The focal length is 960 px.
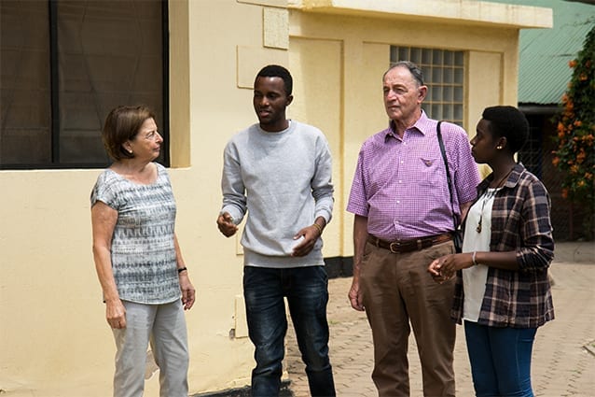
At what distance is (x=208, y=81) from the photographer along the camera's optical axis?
21.2 feet

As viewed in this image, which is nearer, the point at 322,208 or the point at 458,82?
the point at 322,208

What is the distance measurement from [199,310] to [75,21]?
209 cm

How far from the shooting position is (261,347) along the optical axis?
17.0 feet

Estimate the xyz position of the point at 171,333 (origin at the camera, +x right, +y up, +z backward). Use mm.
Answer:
(-650, -696, -4945)

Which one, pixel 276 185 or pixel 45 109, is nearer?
pixel 276 185

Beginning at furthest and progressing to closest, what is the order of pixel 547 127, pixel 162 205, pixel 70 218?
1. pixel 547 127
2. pixel 70 218
3. pixel 162 205

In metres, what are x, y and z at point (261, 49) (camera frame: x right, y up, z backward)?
(-0.25, 1.03, -6.66)

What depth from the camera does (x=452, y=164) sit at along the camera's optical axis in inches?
203

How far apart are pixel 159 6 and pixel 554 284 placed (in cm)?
835

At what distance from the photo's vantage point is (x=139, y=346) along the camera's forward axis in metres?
4.79

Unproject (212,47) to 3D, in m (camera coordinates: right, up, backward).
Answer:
(-0.57, 1.02, -6.46)

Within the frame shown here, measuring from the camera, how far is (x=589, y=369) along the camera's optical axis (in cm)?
791

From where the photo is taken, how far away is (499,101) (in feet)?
51.0

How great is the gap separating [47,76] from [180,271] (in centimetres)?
192

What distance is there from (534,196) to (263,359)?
1687 mm

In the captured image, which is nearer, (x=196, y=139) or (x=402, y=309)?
(x=402, y=309)

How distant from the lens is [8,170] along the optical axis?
5906 mm

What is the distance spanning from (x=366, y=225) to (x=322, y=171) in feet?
1.34

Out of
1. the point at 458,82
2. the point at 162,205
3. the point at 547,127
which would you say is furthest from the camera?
the point at 547,127

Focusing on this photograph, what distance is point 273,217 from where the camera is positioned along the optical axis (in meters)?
5.13

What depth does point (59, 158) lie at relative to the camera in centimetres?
625

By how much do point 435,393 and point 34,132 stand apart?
302 centimetres
